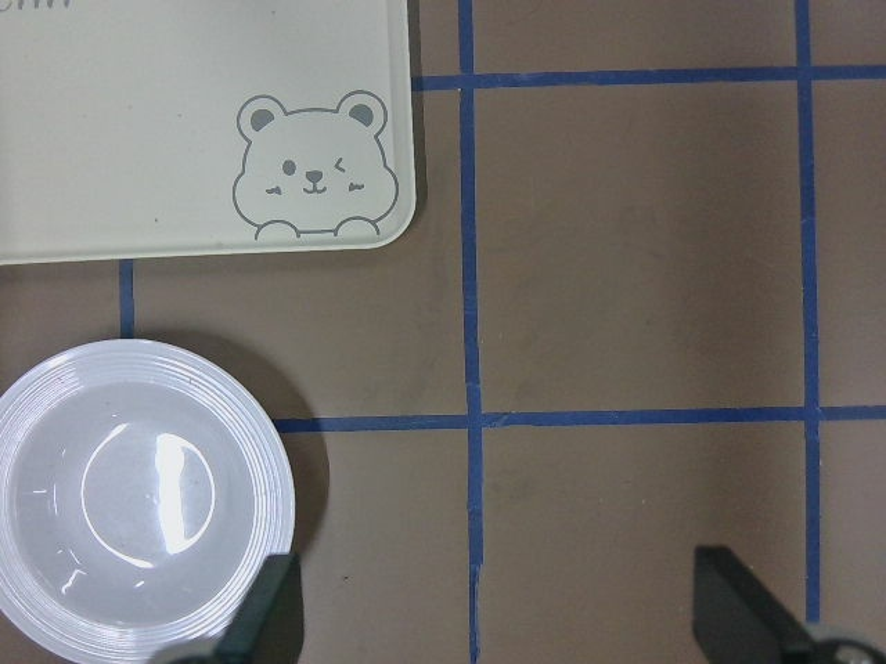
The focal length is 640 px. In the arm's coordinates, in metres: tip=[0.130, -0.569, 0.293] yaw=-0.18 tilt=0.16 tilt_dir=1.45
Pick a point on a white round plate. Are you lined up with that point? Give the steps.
White round plate: pixel (148, 497)
Going straight down, the gripper lands at: (469, 435)
Error right in the picture ≈ -0.227 m
Error up in the picture ≈ -0.039 m
Picture right, in the arm's axes = (cos(yaw), sin(yaw)) = (cos(-0.18), sin(-0.18)) = (0.984, -0.179)
Picture up, in the arm's axes = (-sin(yaw), cos(yaw)) = (0.179, 0.984)
Move = error right × picture right + error up × picture up = -0.227 × (0.984, -0.179) + (-0.039) × (0.179, 0.984) = (-0.230, 0.002) m
Target = tip + move = (0.130, -0.569) + (-0.230, 0.002) = (-0.100, -0.567) m
Length of the move = √((-0.230)² + 0.002²) = 0.230 m
Lined up (within 0.02 m)? 0.230 ≥ 0.02, so no
